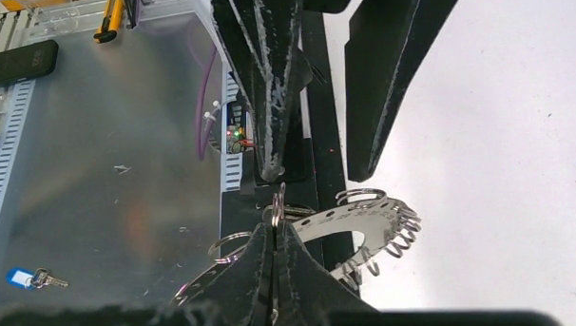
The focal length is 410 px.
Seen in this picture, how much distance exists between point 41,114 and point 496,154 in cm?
68.1

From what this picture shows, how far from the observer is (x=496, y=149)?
20.69 inches

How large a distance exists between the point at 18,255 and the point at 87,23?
1.392 ft

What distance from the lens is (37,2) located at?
1035 millimetres

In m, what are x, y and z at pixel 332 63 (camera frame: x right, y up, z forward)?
(0.066, 0.150, 0.630)

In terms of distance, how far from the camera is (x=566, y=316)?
425 mm

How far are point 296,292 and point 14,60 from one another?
0.82m

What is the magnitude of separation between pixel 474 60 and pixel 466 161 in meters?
0.17

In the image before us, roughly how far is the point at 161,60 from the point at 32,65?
22.9 centimetres

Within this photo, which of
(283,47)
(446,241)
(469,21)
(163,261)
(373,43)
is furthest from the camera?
(469,21)

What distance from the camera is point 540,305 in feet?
1.42

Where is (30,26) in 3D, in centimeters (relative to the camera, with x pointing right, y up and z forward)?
(-48.3, 25.7, 76.5)

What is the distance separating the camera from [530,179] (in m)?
0.50

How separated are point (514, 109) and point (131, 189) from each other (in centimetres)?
53.0

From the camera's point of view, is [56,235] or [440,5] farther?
[56,235]

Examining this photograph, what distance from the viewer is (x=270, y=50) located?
5.30 inches

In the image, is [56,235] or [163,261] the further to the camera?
[56,235]

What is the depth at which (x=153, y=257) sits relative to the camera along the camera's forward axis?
1.694 ft

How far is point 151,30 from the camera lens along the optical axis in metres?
0.71

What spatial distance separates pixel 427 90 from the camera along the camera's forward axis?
58.2 cm

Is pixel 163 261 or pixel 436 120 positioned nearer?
pixel 163 261

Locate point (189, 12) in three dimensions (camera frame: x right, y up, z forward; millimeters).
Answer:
(-172, 262, 723)

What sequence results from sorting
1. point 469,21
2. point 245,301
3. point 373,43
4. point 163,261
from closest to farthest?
point 245,301 < point 373,43 < point 163,261 < point 469,21
